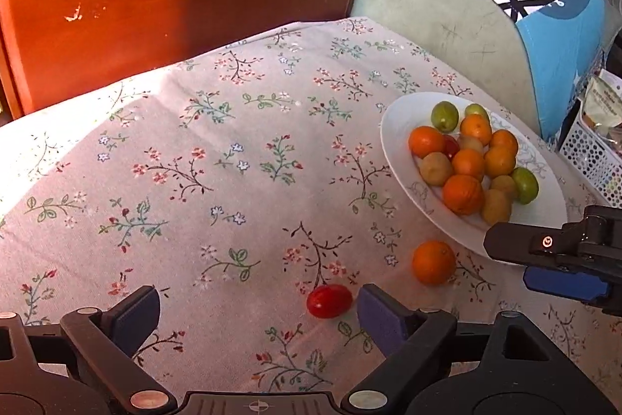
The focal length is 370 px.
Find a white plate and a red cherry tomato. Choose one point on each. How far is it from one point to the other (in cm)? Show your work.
White plate: pixel (410, 111), depth ≈ 32.5 cm
Red cherry tomato: pixel (329, 301), depth ≈ 19.4 cm
Gap in the image plane ≈ 17.3 cm
Depth gap = 32.5 - 19.4 = 13.1 cm
Distance = √(gap in the image plane² + depth gap²) = √(17.3² + 13.1²) = 21.7 cm
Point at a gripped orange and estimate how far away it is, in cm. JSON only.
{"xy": [432, 258], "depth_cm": 21.3}
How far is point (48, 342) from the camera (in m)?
0.083
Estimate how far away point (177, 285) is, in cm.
20.4
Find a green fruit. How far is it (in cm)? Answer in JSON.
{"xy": [524, 179], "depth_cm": 26.2}
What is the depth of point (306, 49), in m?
0.387
